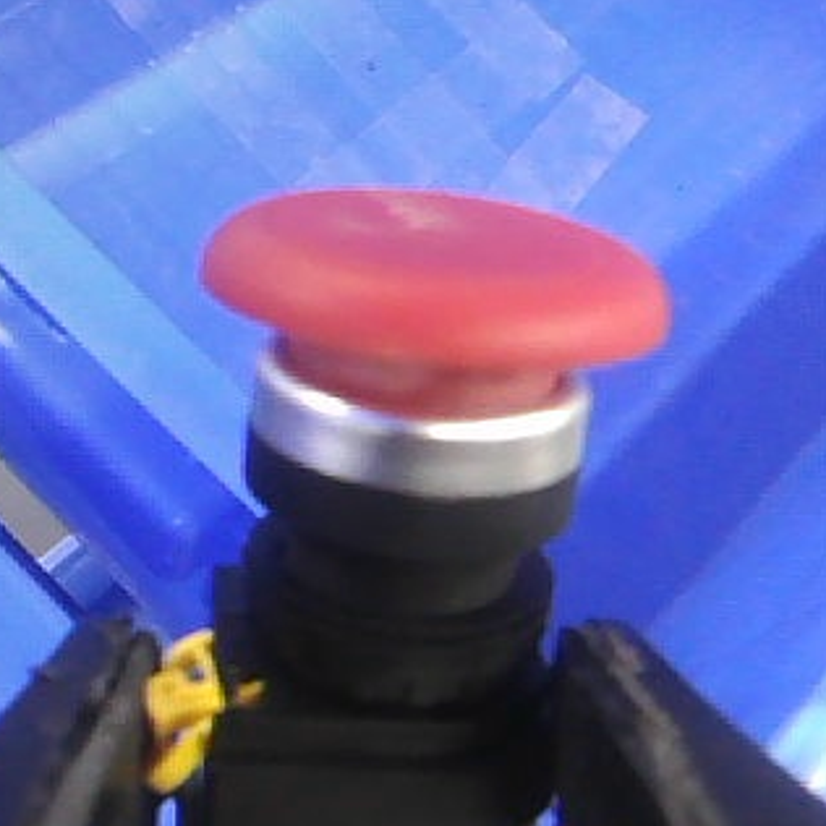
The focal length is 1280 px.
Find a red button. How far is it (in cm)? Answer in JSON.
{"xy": [411, 301], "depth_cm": 9.9}
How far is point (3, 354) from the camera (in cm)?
25.1
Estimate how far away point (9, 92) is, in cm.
44.0
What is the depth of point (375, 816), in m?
0.111
